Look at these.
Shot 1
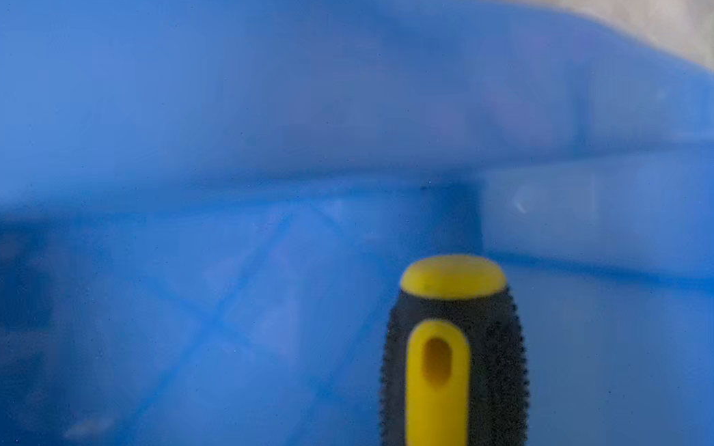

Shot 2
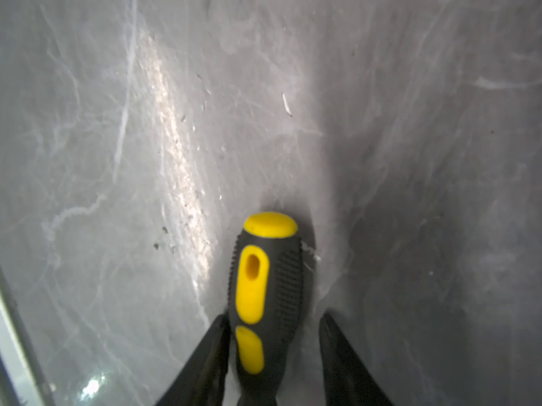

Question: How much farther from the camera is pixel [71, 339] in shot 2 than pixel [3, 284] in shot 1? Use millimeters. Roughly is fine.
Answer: 21

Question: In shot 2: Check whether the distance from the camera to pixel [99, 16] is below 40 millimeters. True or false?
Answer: false

